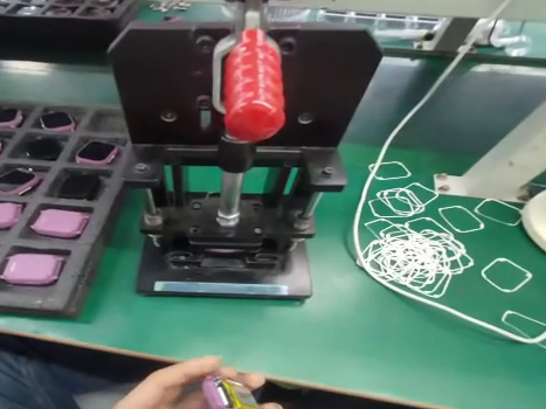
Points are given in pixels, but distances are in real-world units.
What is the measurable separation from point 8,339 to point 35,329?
261mm

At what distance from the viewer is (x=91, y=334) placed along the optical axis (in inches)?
11.34

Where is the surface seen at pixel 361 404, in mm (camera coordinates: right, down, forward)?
(128, 379, 512)

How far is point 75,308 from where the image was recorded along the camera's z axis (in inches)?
11.11

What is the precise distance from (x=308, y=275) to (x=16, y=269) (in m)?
0.27

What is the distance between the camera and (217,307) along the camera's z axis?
32.4cm

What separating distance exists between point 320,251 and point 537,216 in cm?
23.1

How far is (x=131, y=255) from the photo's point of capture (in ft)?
1.19

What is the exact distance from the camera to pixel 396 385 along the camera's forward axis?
0.29 metres

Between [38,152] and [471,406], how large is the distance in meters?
0.53

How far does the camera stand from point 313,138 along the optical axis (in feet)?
0.94

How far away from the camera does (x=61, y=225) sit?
1.077 ft

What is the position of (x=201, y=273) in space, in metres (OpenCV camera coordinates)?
(-0.066, 0.084, 0.329)

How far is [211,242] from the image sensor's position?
1.023 feet

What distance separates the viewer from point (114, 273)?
1.117 feet

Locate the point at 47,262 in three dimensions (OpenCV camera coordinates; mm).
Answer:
(-204, 68, 297)

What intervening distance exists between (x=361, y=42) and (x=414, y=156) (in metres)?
0.35
